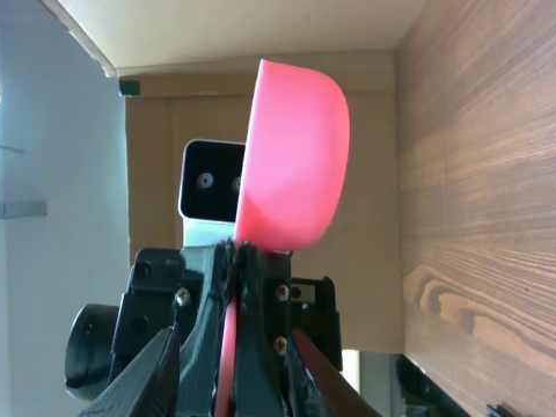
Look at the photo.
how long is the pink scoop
I'd guess 6.3cm.

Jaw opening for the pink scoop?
Maybe 3.3cm.

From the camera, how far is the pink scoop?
11.8cm.

